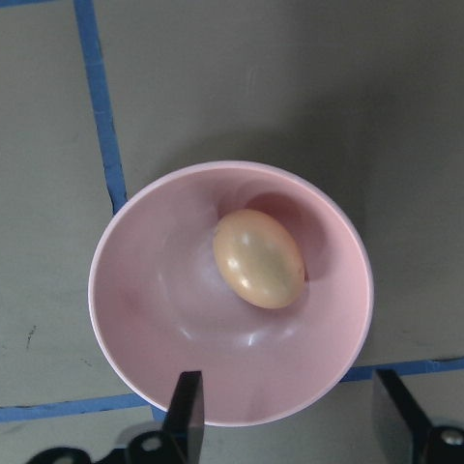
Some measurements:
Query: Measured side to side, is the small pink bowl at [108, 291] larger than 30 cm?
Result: No
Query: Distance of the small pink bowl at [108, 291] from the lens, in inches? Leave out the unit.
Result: 8.7
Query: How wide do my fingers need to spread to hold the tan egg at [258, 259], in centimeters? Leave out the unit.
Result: 5.7
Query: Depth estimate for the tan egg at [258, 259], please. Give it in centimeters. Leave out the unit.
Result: 22.8
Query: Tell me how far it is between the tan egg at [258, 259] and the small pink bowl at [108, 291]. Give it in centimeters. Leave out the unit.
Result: 7.6
